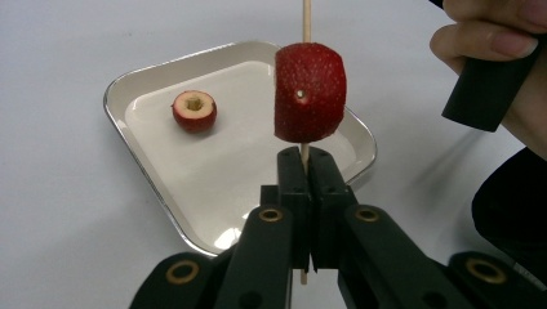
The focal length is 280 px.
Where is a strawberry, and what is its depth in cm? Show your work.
Location: (308, 92)
Opposite edges: (309, 142), (311, 43)
Apparent size = sqrt((311 - 309)^2 + (142 - 43)^2) = 99 px
True size: about 3.0 cm
Depth = focal length * true size / apparent size = 280 * 3.0 / 99 = 8.5 cm
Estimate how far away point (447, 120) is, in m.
0.267
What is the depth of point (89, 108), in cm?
19.3
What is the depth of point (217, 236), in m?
0.159
